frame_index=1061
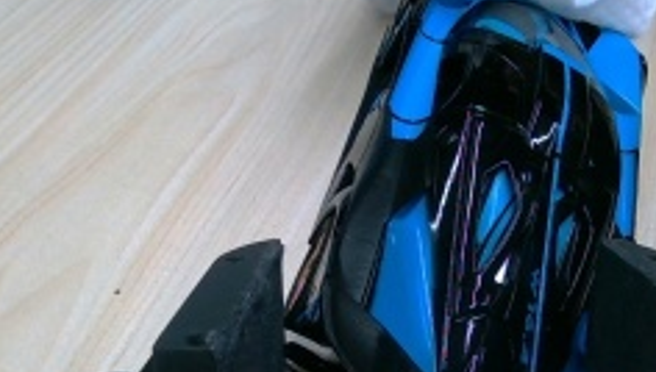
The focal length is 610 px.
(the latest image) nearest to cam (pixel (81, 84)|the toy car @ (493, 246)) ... toy car @ (493, 246)
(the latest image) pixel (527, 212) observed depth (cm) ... 9
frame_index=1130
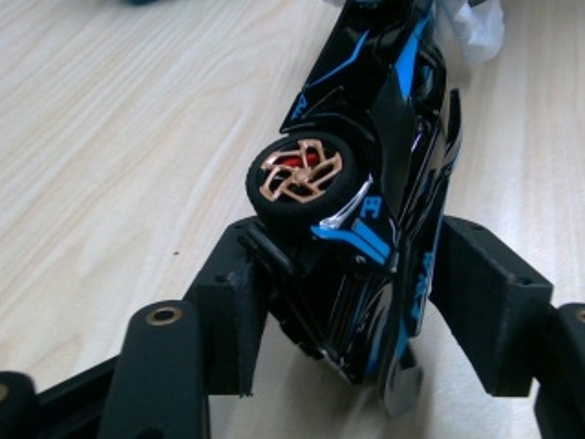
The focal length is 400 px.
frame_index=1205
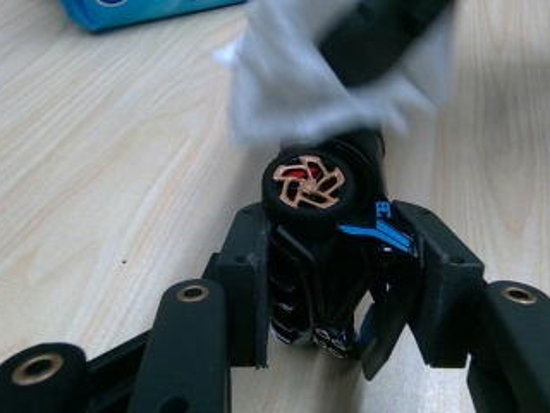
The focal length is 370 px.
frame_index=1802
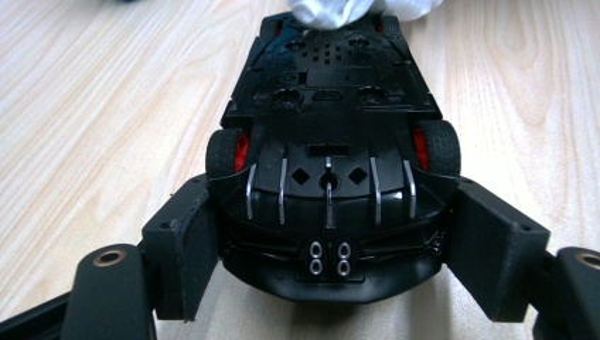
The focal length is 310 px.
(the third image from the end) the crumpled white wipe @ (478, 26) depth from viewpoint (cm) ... 16
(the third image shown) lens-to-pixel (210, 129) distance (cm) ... 20
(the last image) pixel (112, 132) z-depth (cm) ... 16
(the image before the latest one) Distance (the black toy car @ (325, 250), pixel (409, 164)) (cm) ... 12
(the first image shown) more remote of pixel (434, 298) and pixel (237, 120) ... pixel (237, 120)
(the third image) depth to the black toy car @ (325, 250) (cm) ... 7
